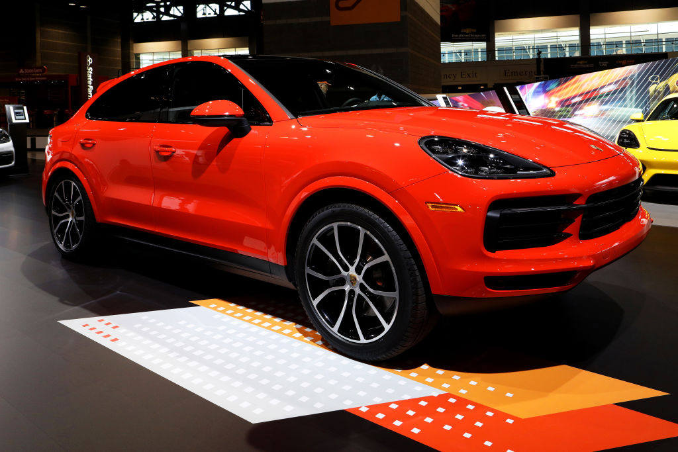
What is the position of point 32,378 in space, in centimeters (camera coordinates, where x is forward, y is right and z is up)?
(246, -126, -62)

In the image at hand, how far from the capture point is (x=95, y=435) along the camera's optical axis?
79.1 inches

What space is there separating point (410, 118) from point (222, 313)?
147cm

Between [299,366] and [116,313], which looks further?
[116,313]

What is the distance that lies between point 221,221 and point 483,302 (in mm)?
1406

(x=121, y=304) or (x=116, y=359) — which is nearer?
(x=116, y=359)

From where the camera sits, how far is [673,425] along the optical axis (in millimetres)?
2006

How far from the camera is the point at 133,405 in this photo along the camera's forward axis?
87.7 inches

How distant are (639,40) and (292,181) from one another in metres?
38.0

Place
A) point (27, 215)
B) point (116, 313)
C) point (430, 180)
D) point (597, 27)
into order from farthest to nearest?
point (597, 27), point (27, 215), point (116, 313), point (430, 180)

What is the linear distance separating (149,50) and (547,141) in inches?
1659

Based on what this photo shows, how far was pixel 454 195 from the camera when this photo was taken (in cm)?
217

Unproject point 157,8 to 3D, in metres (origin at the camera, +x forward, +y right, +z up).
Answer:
(39.56, -11.95, 14.28)

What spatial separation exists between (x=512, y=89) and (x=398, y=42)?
13.8ft

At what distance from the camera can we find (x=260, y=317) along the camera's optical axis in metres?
3.19

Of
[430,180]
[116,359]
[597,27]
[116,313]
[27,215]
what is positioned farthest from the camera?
[597,27]

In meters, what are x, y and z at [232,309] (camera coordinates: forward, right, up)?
(3.33, -0.59, -0.46)

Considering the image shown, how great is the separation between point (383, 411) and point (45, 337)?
1.77 meters

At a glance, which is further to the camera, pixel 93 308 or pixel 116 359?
pixel 93 308

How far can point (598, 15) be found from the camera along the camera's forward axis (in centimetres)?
3600

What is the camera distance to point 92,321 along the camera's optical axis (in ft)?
10.3

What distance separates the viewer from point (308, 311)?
8.94ft

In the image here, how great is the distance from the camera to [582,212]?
2.26 m
